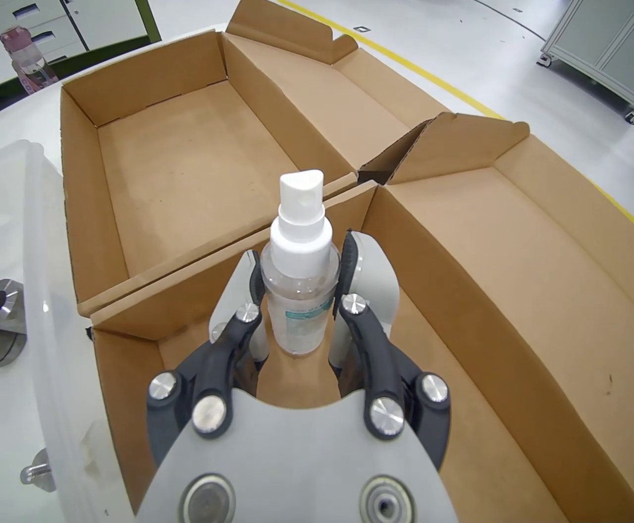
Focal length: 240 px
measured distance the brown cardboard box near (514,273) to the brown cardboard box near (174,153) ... 36 centimeters
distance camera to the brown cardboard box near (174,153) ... 29 centimeters
